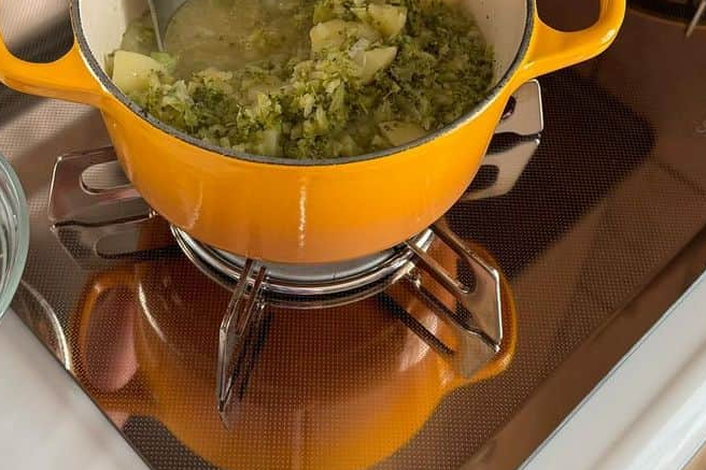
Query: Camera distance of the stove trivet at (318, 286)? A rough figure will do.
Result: From the viewpoint of this photo, the stove trivet at (318, 286) is 72 cm away.
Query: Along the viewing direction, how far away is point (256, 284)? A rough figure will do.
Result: The photo places point (256, 284) at a depth of 70 cm.
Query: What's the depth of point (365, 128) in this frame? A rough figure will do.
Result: The distance between the camera and point (365, 128) comes out to 70 cm.
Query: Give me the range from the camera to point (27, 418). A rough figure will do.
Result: The z-distance from the camera to point (27, 418) is 69 cm.
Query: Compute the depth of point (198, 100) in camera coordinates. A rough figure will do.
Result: The distance between the lens and point (198, 100) is 71 cm.
